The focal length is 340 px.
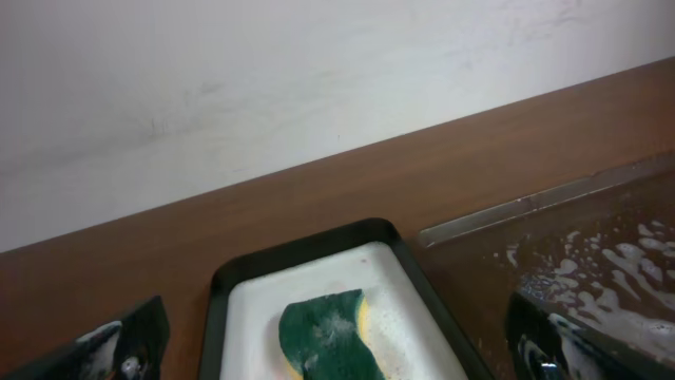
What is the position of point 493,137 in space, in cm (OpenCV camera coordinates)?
(26.0, -8.9, 57.2)

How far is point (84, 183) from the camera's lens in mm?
567

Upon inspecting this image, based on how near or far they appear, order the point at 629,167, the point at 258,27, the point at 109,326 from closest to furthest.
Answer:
the point at 109,326 → the point at 629,167 → the point at 258,27

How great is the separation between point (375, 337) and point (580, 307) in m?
0.165

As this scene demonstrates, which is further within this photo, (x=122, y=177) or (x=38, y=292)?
(x=122, y=177)

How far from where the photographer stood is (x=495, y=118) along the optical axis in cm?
64.1

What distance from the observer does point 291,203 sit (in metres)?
0.524

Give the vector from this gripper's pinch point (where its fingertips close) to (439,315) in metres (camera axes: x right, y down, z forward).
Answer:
(0.081, 0.064, 0.174)

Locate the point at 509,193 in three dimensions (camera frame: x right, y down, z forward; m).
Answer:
(0.215, 0.003, 0.426)

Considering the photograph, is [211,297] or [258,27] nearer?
[211,297]

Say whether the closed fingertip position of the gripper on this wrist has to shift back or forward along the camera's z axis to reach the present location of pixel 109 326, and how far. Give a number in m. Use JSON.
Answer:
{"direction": "back", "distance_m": 0.022}

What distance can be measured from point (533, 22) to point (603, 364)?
737 mm

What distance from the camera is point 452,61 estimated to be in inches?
24.71

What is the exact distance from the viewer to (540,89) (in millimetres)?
696

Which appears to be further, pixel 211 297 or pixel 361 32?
pixel 361 32

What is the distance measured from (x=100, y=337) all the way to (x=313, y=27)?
1.837ft

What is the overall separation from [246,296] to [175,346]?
0.258 feet

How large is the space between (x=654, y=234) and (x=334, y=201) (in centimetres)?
35.4

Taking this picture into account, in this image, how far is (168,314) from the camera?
1.203 ft

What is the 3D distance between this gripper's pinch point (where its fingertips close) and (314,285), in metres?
0.250

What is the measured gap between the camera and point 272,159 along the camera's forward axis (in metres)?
0.626

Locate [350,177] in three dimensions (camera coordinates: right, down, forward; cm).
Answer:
(2.1, -2.1, 55.4)

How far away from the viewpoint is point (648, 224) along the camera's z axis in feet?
1.089

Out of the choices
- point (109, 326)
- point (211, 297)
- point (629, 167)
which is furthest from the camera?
point (629, 167)

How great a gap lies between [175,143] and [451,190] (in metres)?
0.447

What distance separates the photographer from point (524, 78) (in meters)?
0.677

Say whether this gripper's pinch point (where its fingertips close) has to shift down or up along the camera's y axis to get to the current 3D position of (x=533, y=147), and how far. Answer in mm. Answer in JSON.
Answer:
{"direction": "up", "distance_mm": 100}
